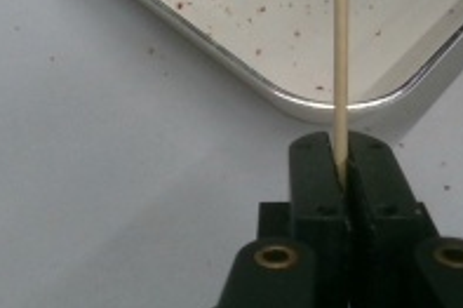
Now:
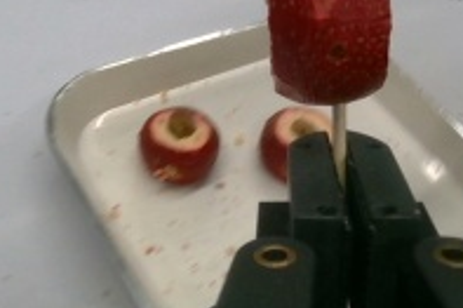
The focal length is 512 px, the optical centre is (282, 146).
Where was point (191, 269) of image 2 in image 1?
[226, 12]
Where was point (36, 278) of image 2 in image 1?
[81, 52]
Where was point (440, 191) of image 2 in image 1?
out of view
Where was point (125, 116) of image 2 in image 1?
out of view
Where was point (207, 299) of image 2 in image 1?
[250, 33]
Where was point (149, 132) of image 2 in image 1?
out of view
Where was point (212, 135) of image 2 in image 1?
out of view
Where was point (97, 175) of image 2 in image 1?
out of view
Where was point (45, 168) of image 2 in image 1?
out of view
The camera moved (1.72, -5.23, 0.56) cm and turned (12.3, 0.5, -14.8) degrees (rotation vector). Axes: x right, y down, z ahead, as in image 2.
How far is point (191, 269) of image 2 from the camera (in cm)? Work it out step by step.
Match in image 1: (226, 12)
Lens distortion: small
With the camera's turn undone = (226, 12) rotated by (-12.3, -0.5, 14.8) degrees = (245, 114)
Shift in y = 114 - 269 = -155 px
Pixels from centre = 114 - 146 = -32 px
Depth = (focal length * move down - pixels from centre * move ahead) / shift = (512 * (-5.23) - (-32) * 0.56) / (-155) = (-2677.76 - (-17.92)) / (-155) = -2659.84 / (-155) = 17.2 cm
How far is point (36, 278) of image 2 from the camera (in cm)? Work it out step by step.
Match in image 1: (81, 52)
Lens distortion: small
With the camera's turn undone = (81, 52) rotated by (-12.3, -0.5, 14.8) degrees = (97, 114)
Shift in y = 114 - 278 = -164 px
Pixels from centre = 114 - 146 = -32 px
Depth = (focal length * move down - pixels from centre * move ahead) / shift = (512 * (-5.23) - (-32) * 0.56) / (-164) = (-2677.76 - (-17.92)) / (-164) = -2659.84 / (-164) = 16.2 cm
